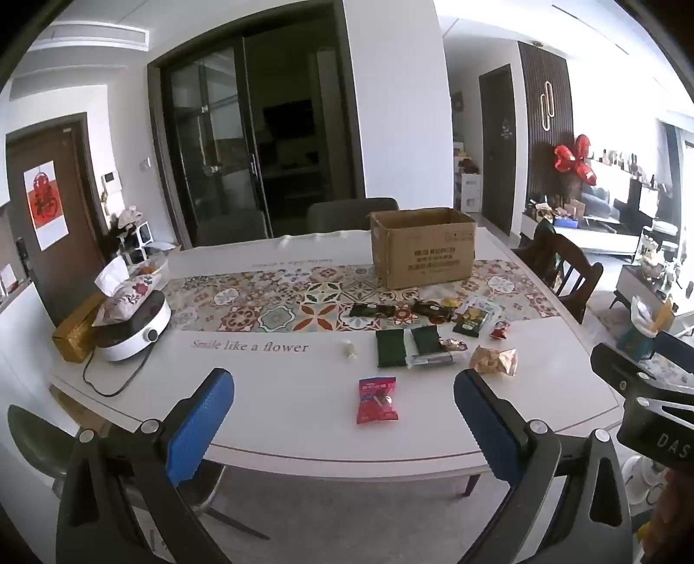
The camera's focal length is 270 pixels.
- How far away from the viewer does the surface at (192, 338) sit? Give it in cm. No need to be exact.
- 54cm
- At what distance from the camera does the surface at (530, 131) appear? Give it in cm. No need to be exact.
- 177cm
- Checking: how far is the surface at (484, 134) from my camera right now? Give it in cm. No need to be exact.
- 284cm
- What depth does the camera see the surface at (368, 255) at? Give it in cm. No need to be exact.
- 80cm
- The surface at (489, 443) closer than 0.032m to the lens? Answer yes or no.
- No
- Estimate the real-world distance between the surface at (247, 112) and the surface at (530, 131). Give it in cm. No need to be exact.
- 256cm
